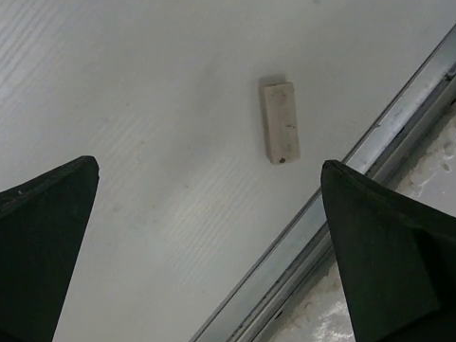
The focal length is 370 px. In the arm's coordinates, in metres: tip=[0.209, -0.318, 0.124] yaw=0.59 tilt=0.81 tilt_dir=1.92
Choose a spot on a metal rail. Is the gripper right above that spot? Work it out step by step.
Metal rail: pixel (414, 113)
Spot straight below the gripper: (176, 134)
Offset right in the picture ≈ 0.181 m
Offset up in the picture ≈ 0.012 m
Picture right, in the arm's axes = (cos(yaw), sin(yaw)) = (cos(0.59), sin(0.59)) = (0.831, 0.556)
Picture up, in the arm's axes = (-sin(yaw), cos(yaw)) = (-0.556, 0.831)
Move = offset right × picture right + offset up × picture up = 0.181 × (0.831, 0.556) + 0.012 × (-0.556, 0.831) = (0.144, 0.111) m
Target = tip + move = (0.209, -0.318) + (0.144, 0.111) = (0.353, -0.207) m
Length of the move = √(0.144² + 0.111²) = 0.182 m
Lined up (within 0.02 m)? 0.182 ≥ 0.02, so no
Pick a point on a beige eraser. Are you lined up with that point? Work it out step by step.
Beige eraser: pixel (280, 122)
Spot straight below the gripper: (176, 134)
Offset right in the picture ≈ 0.067 m
Offset up in the picture ≈ 0.008 m
Picture right, in the arm's axes = (cos(yaw), sin(yaw)) = (cos(0.59), sin(0.59)) = (0.831, 0.556)
Picture up, in the arm's axes = (-sin(yaw), cos(yaw)) = (-0.556, 0.831)
Move = offset right × picture right + offset up × picture up = 0.067 × (0.831, 0.556) + 0.008 × (-0.556, 0.831) = (0.051, 0.044) m
Target = tip + move = (0.209, -0.318) + (0.051, 0.044) = (0.260, -0.274) m
Length of the move = √(0.051² + 0.044²) = 0.067 m
Lined up (within 0.02 m)? 0.067 ≥ 0.02, so no
